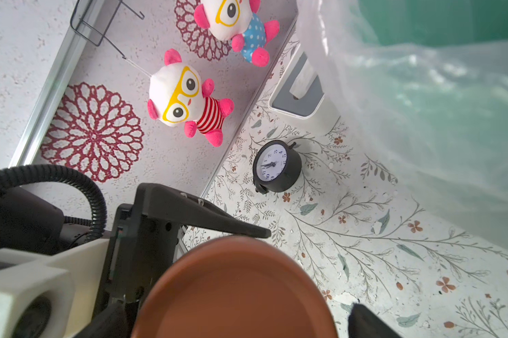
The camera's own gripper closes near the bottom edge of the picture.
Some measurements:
Operator: What's the distance from the claw tips to the black alarm clock @ <277, 161>? No need to be exact. Spell it out.
Robot: Thirty-four centimetres
Operator: What's the camera's distance to the brown lid @ <234, 332>? No need to be exact. Spell it out.
Robot: Eight centimetres
